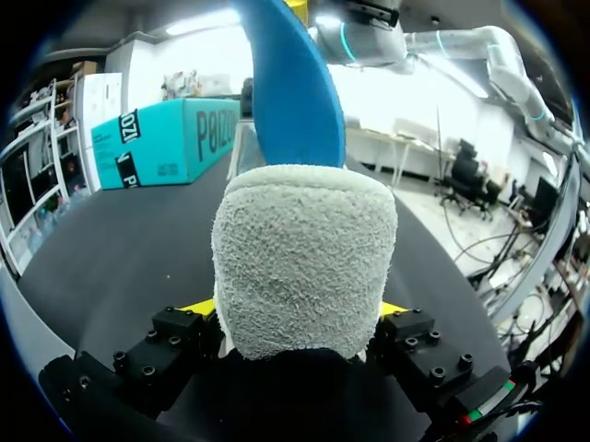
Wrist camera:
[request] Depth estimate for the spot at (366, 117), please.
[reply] ~265 centimeters
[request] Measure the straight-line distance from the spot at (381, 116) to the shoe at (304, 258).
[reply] ~347 centimeters
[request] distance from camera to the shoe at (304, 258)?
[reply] ~6 centimeters
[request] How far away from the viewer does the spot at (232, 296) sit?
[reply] ~6 centimeters
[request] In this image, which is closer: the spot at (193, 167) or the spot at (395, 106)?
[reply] the spot at (193, 167)
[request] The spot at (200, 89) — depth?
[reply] ~214 centimeters
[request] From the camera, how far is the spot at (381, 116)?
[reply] ~264 centimeters
